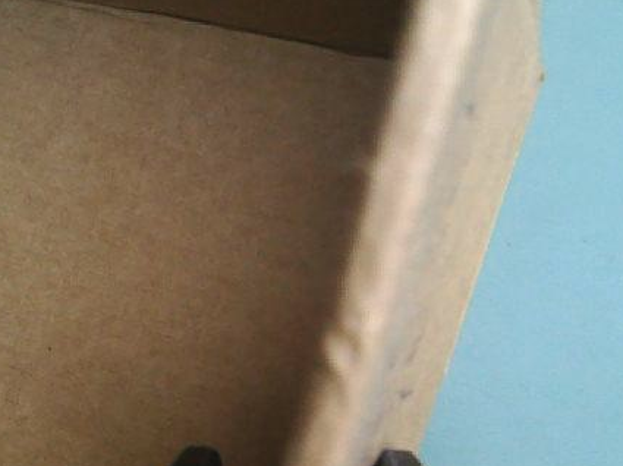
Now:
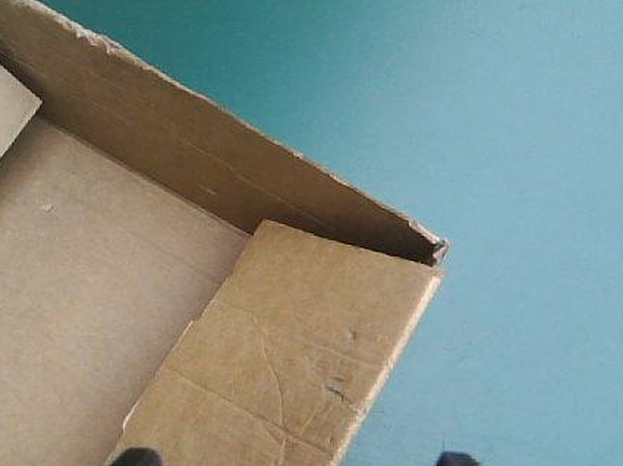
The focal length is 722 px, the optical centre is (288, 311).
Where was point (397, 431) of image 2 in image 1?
out of view
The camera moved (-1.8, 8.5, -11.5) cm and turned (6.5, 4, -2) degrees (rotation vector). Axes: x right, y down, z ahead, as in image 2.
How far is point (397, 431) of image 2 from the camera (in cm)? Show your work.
In image 1: out of view, so can't triangulate
Depth ≈ 37.4 cm
